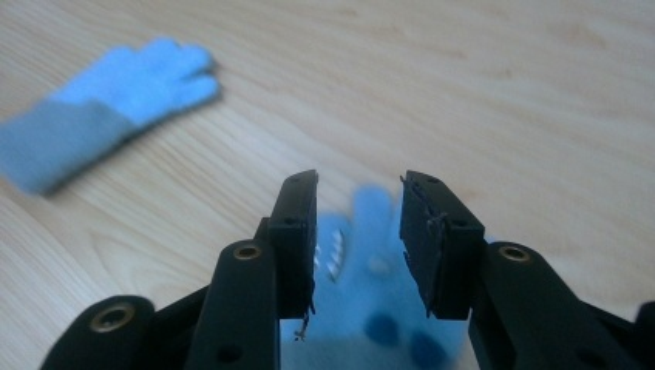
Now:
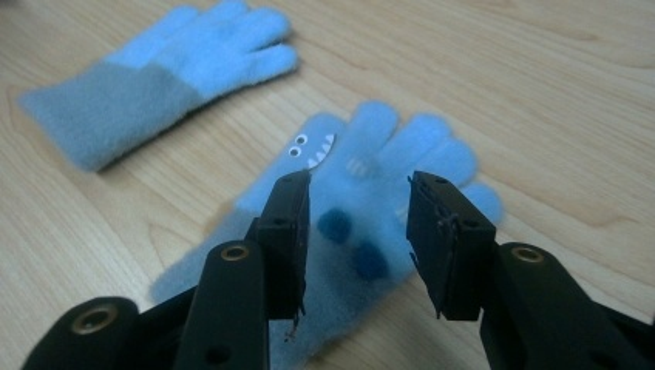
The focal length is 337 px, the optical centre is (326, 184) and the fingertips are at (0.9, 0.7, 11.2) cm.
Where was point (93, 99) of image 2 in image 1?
[36, 132]
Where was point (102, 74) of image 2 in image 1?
[45, 111]
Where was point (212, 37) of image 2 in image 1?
[144, 73]
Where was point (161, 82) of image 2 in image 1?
[98, 114]
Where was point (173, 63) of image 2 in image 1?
[109, 97]
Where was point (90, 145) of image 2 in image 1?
[33, 171]
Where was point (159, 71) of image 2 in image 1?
[96, 105]
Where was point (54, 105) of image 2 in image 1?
[1, 139]
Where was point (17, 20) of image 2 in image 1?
out of view
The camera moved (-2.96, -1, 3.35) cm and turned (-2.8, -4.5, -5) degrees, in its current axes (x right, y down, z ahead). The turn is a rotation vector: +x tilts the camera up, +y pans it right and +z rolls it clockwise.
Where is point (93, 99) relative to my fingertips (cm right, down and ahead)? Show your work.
Same point in image 1: (36, 132)
Lens distortion: small, but there's too little parallax to triangulate reliably
Depth ~ 15.5 cm
Right of the camera ~ -10.9 cm
Down from the camera ~ -4.0 cm
From the fingertips = (right, down, depth) - fingertips = (-10.9, -4.0, 15.5) - (0.9, 0.7, 11.2) = (-11.8, -4.7, 4.3) cm
Between the fingers? no
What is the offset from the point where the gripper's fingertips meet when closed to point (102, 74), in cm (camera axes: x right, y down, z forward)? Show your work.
Same point in image 1: (45, 111)
Lens distortion: small, but there's too little parallax to triangulate reliably
Depth ~ 16.4 cm
Right of the camera = (x - centre x) * depth / focal length = (102 - 326) * 16.4 / 337 = -10.9 cm
Down from the camera = (y - centre y) * depth / focal length = (74 - 184) * 16.4 / 337 = -5.4 cm
From the fingertips = (right, down, depth) - fingertips = (-10.9, -5.4, 16.4) - (0.9, 0.7, 11.2) = (-11.8, -6.1, 5.2) cm
Between the fingers? no
